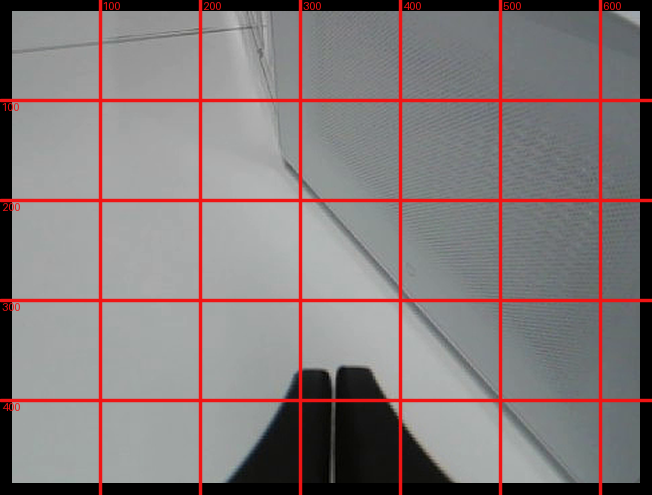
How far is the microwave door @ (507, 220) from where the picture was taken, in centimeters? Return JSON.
{"answer_cm": 29}
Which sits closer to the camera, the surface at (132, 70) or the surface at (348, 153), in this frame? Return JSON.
{"answer": "surface at (348, 153)"}
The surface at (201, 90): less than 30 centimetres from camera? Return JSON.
{"answer": false}
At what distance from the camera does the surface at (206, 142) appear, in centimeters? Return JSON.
{"answer_cm": 52}
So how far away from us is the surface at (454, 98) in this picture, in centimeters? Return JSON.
{"answer_cm": 29}
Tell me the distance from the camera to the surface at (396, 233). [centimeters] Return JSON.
{"answer_cm": 39}
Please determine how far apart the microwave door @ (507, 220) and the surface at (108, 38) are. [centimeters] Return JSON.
{"answer_cm": 47}
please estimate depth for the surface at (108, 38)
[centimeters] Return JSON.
{"answer_cm": 62}
